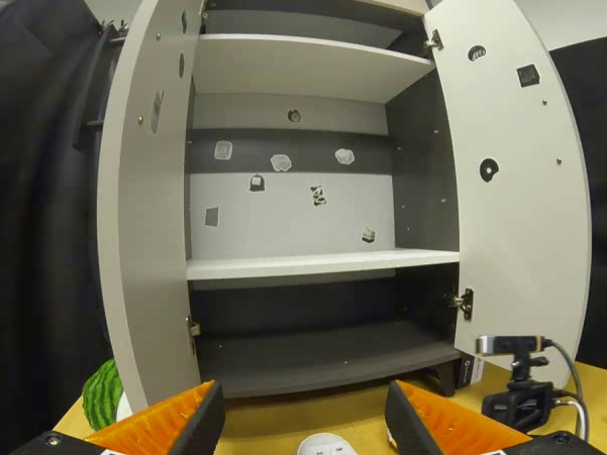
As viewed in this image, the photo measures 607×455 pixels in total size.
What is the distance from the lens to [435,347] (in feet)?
1.633

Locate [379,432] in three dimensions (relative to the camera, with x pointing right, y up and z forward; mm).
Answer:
(117, -360, 403)

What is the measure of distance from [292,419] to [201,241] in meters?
0.441

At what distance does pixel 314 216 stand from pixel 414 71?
42.9 centimetres

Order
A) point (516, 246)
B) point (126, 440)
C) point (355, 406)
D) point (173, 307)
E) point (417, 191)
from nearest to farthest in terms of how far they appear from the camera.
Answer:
point (126, 440) < point (173, 307) < point (516, 246) < point (355, 406) < point (417, 191)

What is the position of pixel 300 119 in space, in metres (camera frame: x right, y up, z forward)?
(-0.008, 0.287, 0.725)

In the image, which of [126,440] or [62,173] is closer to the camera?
[126,440]

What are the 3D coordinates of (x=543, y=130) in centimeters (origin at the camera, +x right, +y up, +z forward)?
(30.3, 14.8, 31.3)

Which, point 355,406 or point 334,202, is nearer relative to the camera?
point 355,406

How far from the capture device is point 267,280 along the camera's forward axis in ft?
2.160

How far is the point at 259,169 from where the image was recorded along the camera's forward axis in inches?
27.64

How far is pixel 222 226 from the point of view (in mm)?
685

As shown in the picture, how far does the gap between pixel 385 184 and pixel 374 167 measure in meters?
0.052

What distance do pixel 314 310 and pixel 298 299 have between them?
4.8 cm

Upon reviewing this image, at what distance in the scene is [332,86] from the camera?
0.677 m

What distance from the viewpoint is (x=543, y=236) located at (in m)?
0.327

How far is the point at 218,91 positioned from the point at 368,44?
400 mm

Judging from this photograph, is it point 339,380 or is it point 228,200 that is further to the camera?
point 228,200

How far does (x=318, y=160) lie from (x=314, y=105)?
161 millimetres

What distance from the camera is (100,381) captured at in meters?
0.381

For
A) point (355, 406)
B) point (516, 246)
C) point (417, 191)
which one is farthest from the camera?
point (417, 191)

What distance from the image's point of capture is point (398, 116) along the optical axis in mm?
712

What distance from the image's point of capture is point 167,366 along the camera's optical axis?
0.746 feet
